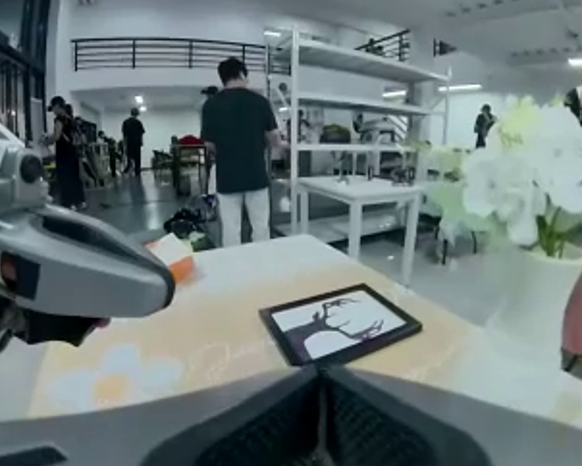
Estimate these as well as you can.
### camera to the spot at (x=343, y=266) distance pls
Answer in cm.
63.2 cm.

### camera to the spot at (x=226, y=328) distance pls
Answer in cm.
43.8 cm.

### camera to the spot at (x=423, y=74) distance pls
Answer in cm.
270.7 cm.

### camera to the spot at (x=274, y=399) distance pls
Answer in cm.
8.5 cm.

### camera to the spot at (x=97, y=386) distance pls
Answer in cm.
31.2 cm.

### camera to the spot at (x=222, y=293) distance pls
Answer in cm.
54.0 cm.

